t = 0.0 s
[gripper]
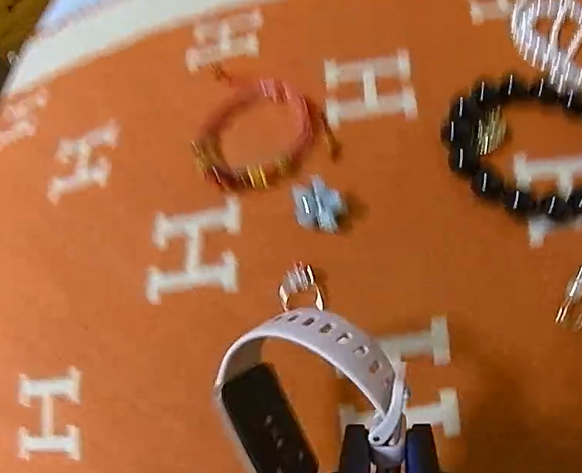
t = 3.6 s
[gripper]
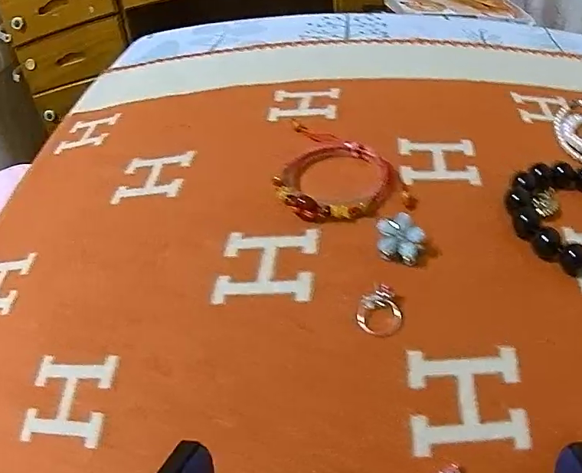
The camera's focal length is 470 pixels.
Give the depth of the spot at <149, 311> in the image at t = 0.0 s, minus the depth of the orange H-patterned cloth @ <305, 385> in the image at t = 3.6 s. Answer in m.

0.032 m

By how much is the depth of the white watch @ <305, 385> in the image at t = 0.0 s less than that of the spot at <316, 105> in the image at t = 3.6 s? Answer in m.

0.144 m

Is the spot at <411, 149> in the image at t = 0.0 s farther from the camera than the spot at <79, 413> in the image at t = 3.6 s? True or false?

true

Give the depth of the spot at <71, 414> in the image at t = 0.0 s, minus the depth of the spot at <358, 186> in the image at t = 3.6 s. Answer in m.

-0.057 m

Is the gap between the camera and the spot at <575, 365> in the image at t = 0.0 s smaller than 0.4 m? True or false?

true

